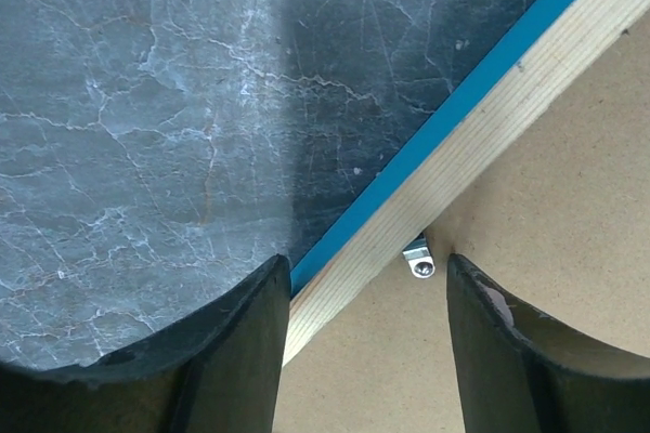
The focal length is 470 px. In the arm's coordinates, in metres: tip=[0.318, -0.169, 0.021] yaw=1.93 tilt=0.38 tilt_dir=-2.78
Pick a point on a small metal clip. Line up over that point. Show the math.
Small metal clip: at (418, 258)
Spot straight below the gripper: (367, 266)
Gap right in the picture ≈ 0.017 m
Gap up in the picture ≈ 0.000 m
Picture right, in the arm's axes = (cos(yaw), sin(yaw)) = (cos(1.93), sin(1.93)) = (-0.352, 0.936)
Picture up, in the arm's axes = (-sin(yaw), cos(yaw)) = (-0.936, -0.352)
Move = gap right × picture right + gap up × picture up = 0.017 × (-0.352, 0.936) + 0.000 × (-0.936, -0.352) = (-0.006, 0.016) m
New position = tip + move = (0.318, -0.169) + (-0.006, 0.016) = (0.312, -0.153) m
Length of the move = √((-0.006)² + 0.016²) = 0.017 m
Lined up already (within 0.02 m)? 0.017 < 0.02, so yes
